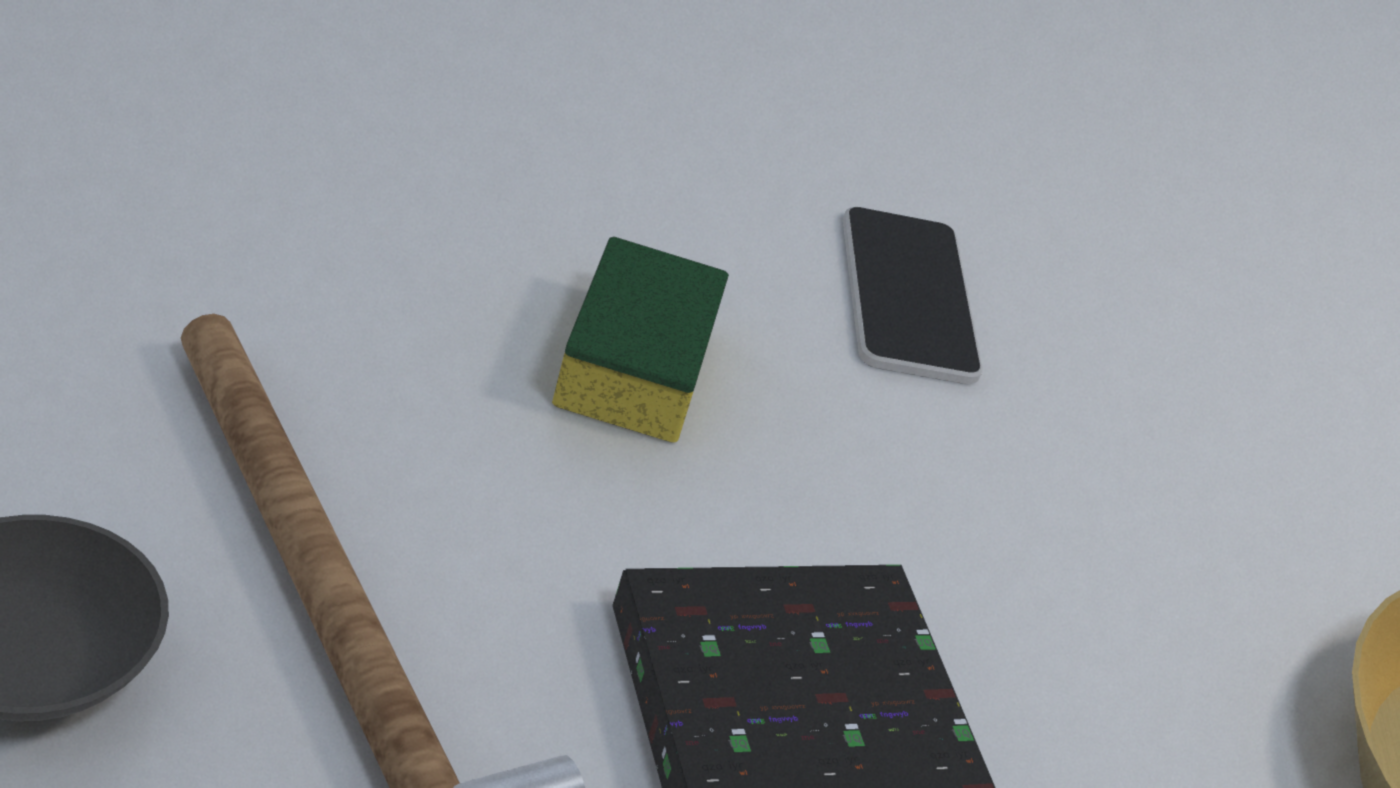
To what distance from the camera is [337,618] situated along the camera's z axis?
0.79m

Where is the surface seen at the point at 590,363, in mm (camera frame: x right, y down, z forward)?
(-53, -15, 932)

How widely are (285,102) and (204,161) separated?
7.9 centimetres

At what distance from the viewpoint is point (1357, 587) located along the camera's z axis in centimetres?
99.6

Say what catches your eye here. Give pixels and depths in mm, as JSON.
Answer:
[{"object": "sponge", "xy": [640, 339], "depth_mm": 945}]

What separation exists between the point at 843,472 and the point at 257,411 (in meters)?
0.29

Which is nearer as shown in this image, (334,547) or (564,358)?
(334,547)

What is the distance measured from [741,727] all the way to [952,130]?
1.874ft

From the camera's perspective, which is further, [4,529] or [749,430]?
[749,430]

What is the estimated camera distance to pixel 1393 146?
4.535 feet

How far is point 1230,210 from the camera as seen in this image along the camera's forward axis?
125.8 cm

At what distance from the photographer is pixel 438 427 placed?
92.2 cm

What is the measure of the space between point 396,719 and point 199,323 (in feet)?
0.81

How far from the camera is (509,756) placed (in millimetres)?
785

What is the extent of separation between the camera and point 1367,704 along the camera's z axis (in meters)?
0.90

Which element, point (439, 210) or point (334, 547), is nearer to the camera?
point (334, 547)

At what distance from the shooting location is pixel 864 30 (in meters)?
1.32

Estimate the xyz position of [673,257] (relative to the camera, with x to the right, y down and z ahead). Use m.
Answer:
(-0.014, -0.071, 1.003)
